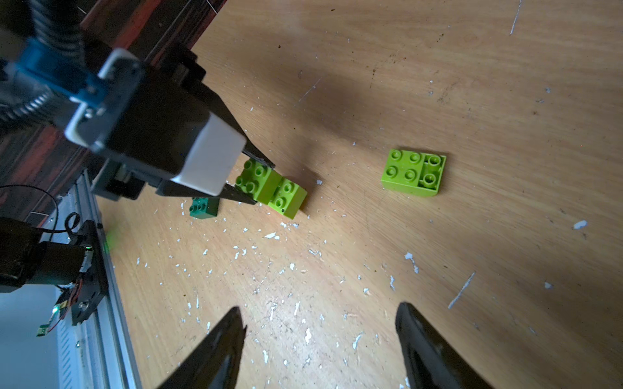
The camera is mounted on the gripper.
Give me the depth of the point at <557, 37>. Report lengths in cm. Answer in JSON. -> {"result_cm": 19.7}
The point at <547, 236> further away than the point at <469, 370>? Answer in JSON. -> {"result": true}
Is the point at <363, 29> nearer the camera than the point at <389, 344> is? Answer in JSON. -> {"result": false}
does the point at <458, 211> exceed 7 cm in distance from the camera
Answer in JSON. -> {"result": true}
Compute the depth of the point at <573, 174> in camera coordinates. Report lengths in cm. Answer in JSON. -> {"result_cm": 16.0}
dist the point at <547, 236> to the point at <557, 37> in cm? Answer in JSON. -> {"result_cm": 17.6}
